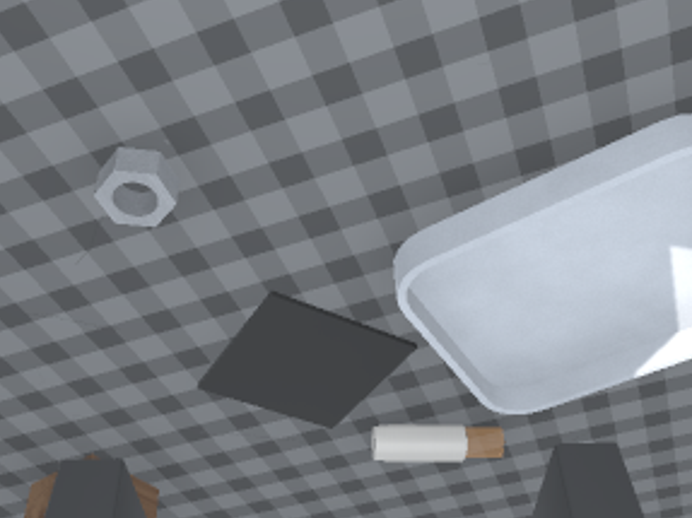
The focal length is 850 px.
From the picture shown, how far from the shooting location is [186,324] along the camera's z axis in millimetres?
286

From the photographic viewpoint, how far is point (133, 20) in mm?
206

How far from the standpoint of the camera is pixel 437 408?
0.33m

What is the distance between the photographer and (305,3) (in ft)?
0.67

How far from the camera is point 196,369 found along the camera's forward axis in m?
0.30

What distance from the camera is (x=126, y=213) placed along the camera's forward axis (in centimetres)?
23.6

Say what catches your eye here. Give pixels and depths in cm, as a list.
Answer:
- nut [133,201]: 24.0 cm
- plug [435,442]: 32.7 cm
- tray [599,268]: 27.2 cm
- tile [305,362]: 30.0 cm

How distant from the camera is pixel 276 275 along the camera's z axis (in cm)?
27.1
